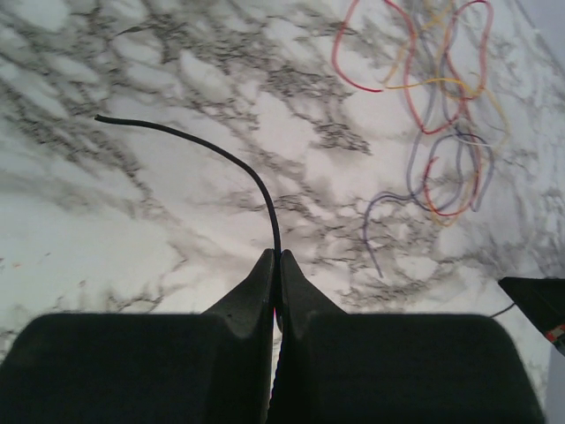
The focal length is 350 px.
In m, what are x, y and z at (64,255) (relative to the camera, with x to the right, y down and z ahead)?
(-0.115, 0.023, 0.181)

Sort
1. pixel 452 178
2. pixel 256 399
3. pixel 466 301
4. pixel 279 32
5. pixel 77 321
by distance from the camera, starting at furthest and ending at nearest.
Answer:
1. pixel 466 301
2. pixel 452 178
3. pixel 279 32
4. pixel 256 399
5. pixel 77 321

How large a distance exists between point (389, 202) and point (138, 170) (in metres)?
0.233

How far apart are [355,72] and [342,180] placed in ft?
0.316

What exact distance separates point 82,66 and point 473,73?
431mm

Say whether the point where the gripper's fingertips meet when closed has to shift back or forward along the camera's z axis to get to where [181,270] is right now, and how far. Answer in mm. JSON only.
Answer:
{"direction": "forward", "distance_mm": 69}

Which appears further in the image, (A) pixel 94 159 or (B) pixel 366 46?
(B) pixel 366 46

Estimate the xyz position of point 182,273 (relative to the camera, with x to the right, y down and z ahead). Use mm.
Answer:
(-63, 38, 219)

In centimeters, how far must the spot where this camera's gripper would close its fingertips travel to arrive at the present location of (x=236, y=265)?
9.6

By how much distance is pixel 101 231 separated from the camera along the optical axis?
19.2cm

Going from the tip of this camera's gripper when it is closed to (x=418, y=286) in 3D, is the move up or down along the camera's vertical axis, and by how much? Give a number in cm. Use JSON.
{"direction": "down", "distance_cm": 6.1}

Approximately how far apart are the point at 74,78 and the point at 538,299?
446 millimetres

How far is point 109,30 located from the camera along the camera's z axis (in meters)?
0.190

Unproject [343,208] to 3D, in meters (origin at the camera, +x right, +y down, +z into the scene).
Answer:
(0.053, -0.004, 0.300)

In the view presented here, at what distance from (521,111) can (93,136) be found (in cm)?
57.1

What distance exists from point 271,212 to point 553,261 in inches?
24.03

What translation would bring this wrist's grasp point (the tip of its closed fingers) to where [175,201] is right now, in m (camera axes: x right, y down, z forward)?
(-0.060, -0.025, 0.065)

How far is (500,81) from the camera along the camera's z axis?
0.468 m

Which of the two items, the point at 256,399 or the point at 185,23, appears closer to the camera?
the point at 256,399

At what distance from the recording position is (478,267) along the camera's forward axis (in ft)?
1.460

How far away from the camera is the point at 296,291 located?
0.096 metres

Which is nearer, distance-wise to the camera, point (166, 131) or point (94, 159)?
point (94, 159)

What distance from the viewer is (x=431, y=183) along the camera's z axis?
0.377 meters

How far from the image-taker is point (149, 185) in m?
0.206

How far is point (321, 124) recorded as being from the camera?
0.283 meters

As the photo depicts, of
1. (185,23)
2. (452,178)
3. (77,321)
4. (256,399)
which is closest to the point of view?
(77,321)

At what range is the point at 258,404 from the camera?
0.224 feet
